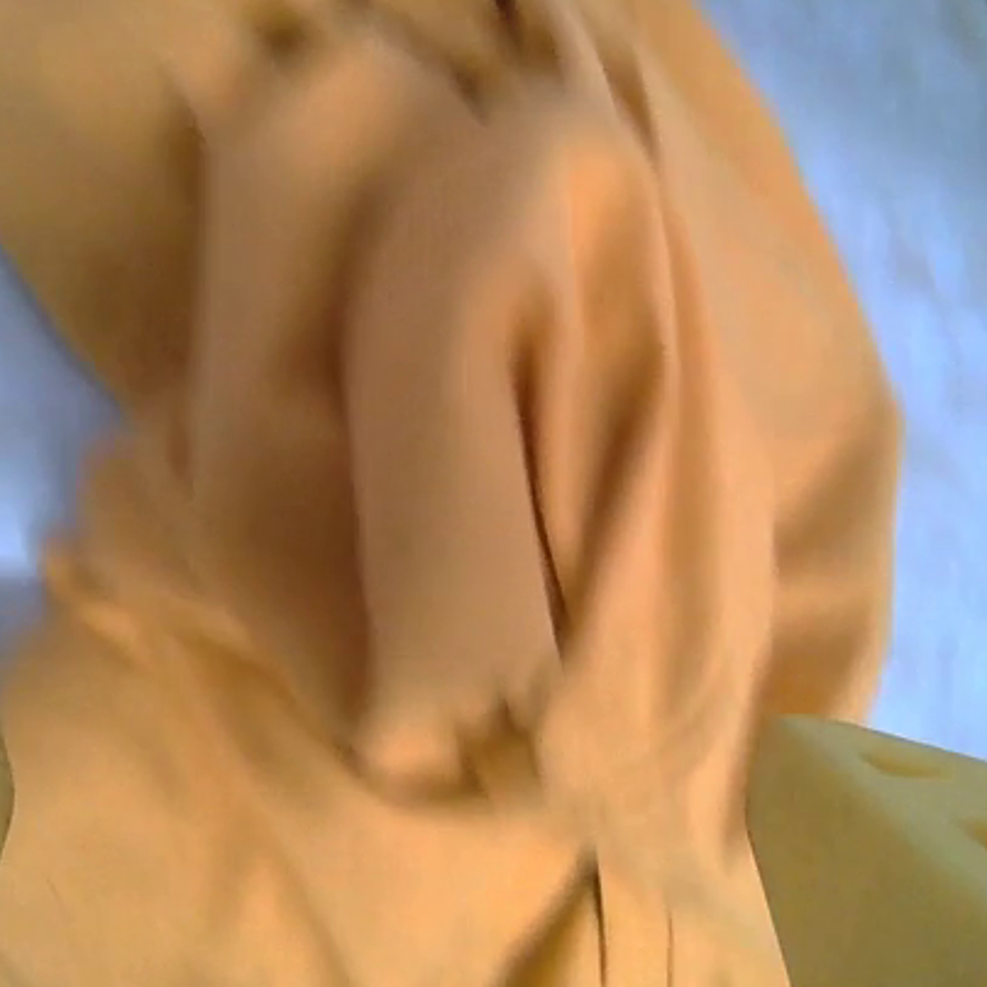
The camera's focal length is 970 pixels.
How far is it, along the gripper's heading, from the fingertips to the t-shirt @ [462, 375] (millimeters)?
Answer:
80
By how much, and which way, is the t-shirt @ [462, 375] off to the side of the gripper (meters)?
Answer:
0.014 right
